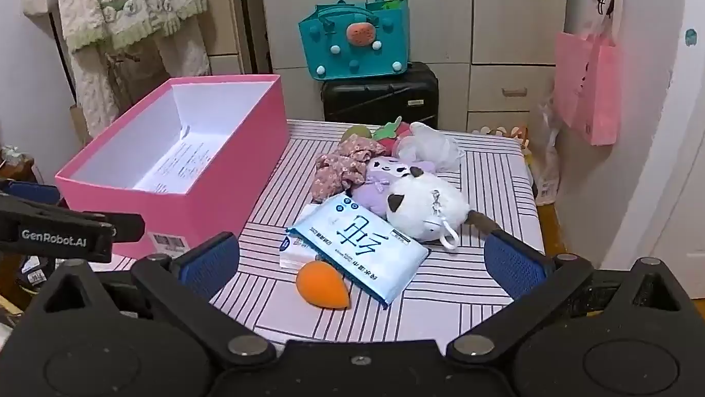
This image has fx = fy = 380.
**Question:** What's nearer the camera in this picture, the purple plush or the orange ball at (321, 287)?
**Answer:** orange ball

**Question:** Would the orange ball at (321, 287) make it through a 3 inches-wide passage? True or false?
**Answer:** true

